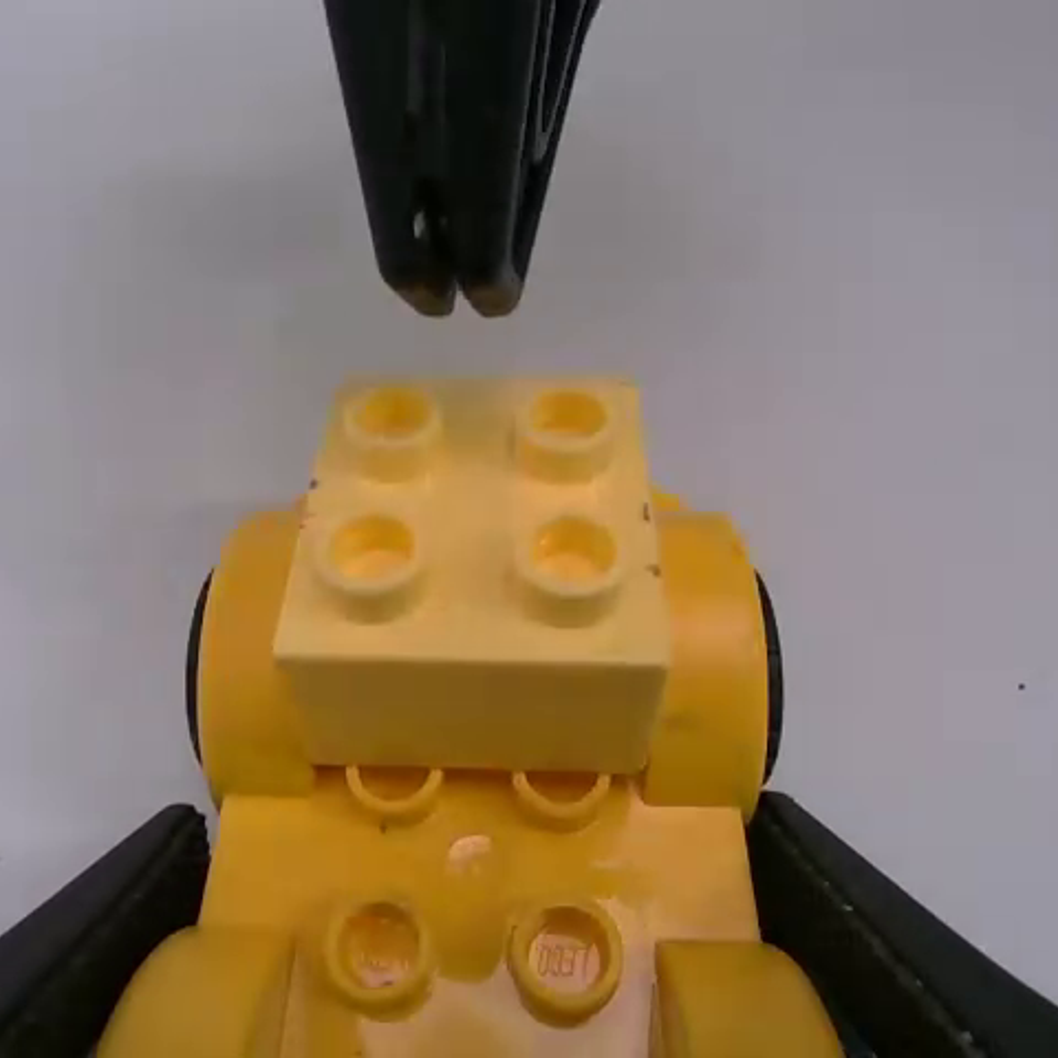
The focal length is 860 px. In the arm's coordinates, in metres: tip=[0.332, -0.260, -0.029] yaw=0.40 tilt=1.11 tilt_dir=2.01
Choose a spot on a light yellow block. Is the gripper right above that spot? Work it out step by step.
Light yellow block: at (474, 713)
Spot straight below the gripper: (473, 849)
Offset right in the image ≈ 0.002 m
Offset up in the image ≈ 0.003 m
Image right, in the arm's axes = (cos(yaw), sin(yaw)) = (cos(0.40), sin(0.40)) = (0.921, 0.389)
Image up, in the arm's axes = (-sin(yaw), cos(yaw)) = (-0.389, 0.921)
Move = offset right · image right + offset up · image up = 0.002 · (0.921, 0.389) + 0.003 · (-0.389, 0.921) = (0.001, 0.004) m
Goal = tip + move = (0.332, -0.260) + (0.001, 0.004) = (0.333, -0.256) m
Length of the move = √(0.001² + 0.004²) = 0.004 m
Lined up (within 0.02 m)? 0.004 < 0.02, so yes
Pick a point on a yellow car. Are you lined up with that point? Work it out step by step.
Yellow car: at (470, 880)
Spot straight below the gripper: (473, 849)
Offset right in the image ≈ 0.001 m
Offset up in the image ≈ -0.007 m
Image right, in the arm's axes = (cos(yaw), sin(yaw)) = (cos(0.40), sin(0.40)) = (0.921, 0.389)
Image up, in the arm's axes = (-sin(yaw), cos(yaw)) = (-0.389, 0.921)
Move = offset right · image right + offset up · image up = 0.001 · (0.921, 0.389) + (-0.007) · (-0.389, 0.921) = (0.004, -0.006) m
Goal = tip + move = (0.332, -0.260) + (0.004, -0.006) = (0.336, -0.266) m
Length of the move = √(0.004² + (-0.006)²) = 0.007 m
Lined up (within 0.02 m)? 0.007 < 0.02, so yes
